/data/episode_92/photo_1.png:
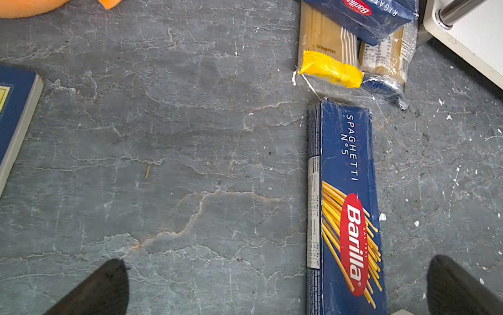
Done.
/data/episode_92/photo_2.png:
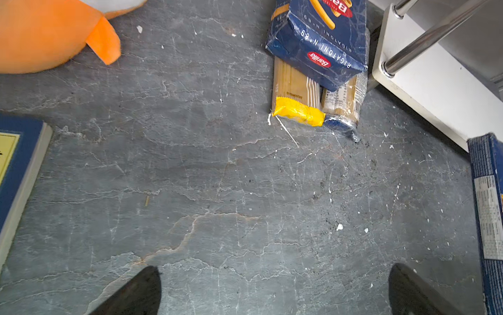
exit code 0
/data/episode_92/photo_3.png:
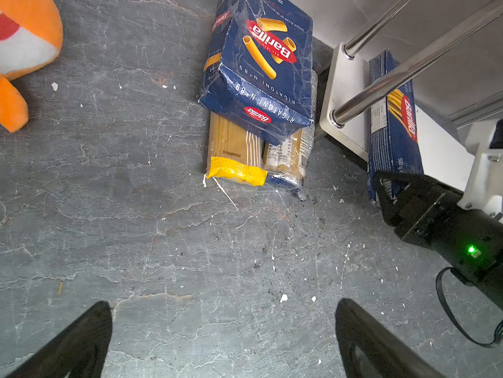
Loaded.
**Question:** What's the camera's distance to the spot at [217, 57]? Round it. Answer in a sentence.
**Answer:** The spot at [217, 57] sits about 26 cm away.

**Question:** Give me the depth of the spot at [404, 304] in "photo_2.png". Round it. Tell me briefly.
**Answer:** 8 cm from the camera.

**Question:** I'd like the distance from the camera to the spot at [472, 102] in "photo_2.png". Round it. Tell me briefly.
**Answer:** About 45 cm.

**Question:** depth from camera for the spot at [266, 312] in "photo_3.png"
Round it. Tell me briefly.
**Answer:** Approximately 30 cm.

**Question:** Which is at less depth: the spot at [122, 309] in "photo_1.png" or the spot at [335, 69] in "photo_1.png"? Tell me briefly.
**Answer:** The spot at [122, 309] in "photo_1.png".

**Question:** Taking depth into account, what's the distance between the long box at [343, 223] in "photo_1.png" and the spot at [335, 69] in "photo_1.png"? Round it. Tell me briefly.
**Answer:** About 16 cm.

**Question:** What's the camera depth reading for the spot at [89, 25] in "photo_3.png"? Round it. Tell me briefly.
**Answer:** 28 cm.

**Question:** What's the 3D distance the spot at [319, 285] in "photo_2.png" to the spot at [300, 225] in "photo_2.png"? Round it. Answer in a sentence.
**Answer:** It comes to 8 cm.

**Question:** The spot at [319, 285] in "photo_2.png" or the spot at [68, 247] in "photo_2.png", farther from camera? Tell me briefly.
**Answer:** Looks like the spot at [319, 285] in "photo_2.png".

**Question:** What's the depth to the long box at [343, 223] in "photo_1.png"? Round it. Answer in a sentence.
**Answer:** That's 30 cm.

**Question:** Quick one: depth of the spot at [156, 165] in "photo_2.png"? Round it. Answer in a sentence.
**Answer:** I'd say 28 cm.

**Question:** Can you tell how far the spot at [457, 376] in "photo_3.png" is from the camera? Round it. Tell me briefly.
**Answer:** Roughly 45 cm.

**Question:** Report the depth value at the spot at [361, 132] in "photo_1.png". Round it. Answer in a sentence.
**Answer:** Its depth is about 33 cm.

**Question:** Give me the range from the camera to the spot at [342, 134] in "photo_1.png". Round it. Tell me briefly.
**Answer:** Depth: 32 cm.

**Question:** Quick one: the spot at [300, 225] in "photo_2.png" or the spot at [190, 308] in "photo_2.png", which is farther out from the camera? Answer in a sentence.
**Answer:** The spot at [300, 225] in "photo_2.png" is farther.

